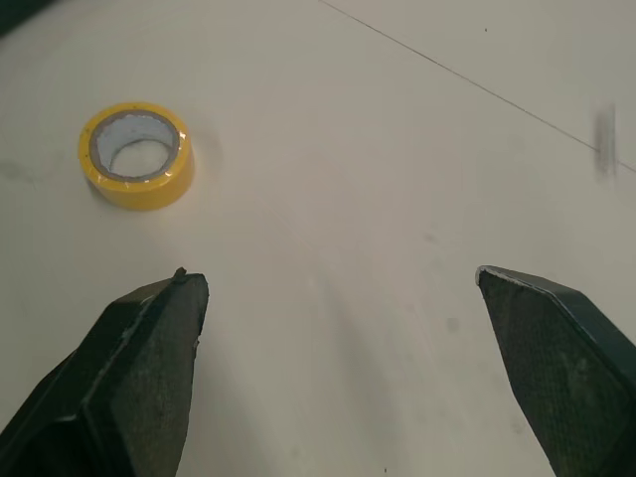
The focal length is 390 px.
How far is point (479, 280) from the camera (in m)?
0.101
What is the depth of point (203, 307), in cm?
10.0
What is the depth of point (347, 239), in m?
0.178
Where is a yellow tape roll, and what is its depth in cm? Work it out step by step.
Pixel: (124, 124)
Opposite edges: (136, 102), (136, 209)
Apparent span = 209 − 102 = 107 px
Physical span ≈ 4.9 cm
Depth = focal length × physical span ÷ apparent span = 390 × 4.9 ÷ 107 = 17.9 cm
